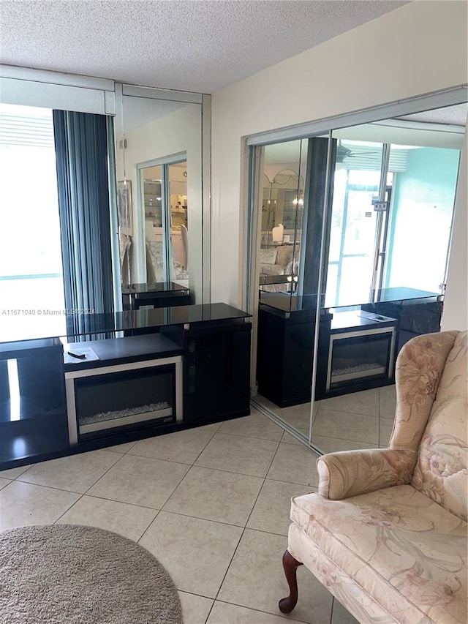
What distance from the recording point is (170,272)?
390 centimetres

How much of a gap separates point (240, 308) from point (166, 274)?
734 millimetres

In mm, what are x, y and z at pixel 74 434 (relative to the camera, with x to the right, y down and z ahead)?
(-1062, 812, 2924)

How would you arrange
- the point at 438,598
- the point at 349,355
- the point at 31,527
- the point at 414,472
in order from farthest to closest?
the point at 349,355 > the point at 31,527 > the point at 414,472 > the point at 438,598

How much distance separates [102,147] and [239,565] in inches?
120

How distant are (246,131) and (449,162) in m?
1.74

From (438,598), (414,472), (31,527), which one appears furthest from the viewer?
(31,527)

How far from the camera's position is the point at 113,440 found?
120 inches

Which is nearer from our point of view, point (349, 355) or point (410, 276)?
point (410, 276)

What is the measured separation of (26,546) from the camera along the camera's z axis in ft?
6.87

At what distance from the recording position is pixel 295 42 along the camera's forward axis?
2541mm

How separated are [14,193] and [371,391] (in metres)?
3.08

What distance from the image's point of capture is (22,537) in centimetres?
215

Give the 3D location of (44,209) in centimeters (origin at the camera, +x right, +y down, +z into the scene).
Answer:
(-152, -82, 354)

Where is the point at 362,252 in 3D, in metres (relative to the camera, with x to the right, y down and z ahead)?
(0.79, -0.36, 2.70)

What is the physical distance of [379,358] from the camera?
8.89 ft

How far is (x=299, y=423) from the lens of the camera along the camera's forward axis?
3.31 metres

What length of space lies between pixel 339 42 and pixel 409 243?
120cm

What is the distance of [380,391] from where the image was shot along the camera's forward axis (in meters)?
2.65

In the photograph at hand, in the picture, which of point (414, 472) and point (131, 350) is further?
point (131, 350)

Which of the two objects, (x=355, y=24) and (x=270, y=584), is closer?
(x=270, y=584)

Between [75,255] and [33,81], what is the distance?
4.16ft

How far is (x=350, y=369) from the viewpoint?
2994 mm
